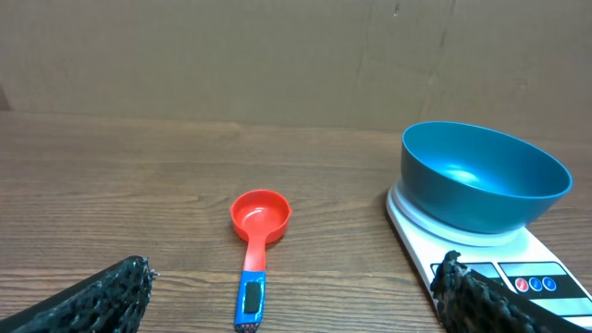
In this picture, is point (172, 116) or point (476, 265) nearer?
point (476, 265)

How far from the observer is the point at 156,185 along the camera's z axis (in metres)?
0.404

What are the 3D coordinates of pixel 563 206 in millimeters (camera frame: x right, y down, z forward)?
(388, 58, 433)

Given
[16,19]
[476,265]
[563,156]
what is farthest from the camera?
[563,156]

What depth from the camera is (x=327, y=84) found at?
0.581 m

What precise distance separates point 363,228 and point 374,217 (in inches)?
1.04

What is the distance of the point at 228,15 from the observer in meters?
0.509

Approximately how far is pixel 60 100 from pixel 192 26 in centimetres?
30.2

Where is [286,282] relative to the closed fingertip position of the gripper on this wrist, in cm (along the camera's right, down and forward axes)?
(-0.9, 7.7, 19.3)

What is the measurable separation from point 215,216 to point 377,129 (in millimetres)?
403

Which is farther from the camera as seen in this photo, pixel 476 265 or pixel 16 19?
pixel 16 19

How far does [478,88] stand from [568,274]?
16.22 inches

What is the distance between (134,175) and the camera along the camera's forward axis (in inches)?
16.62

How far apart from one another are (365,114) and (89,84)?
535 millimetres

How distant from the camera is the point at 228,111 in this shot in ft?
1.963

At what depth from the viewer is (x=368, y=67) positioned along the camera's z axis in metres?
0.567

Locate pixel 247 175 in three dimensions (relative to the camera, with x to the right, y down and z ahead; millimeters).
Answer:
(-73, 12, 444)

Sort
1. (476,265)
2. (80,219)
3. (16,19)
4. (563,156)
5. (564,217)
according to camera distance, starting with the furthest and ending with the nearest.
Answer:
1. (563,156)
2. (16,19)
3. (564,217)
4. (80,219)
5. (476,265)

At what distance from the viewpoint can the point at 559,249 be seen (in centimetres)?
35.5

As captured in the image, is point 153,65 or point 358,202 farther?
point 153,65

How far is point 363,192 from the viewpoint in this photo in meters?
0.428

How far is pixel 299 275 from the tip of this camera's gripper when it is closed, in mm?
214

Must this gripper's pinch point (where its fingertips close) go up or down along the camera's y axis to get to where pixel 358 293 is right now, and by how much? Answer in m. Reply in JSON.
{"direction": "down", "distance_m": 0.086}

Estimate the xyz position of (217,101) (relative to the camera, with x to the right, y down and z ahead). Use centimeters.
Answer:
(-15.5, -12.8, 58.6)

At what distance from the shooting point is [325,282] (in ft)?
0.956

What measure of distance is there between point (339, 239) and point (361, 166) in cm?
17.8

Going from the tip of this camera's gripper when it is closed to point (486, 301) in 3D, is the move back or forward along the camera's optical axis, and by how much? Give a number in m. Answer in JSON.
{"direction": "back", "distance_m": 0.022}
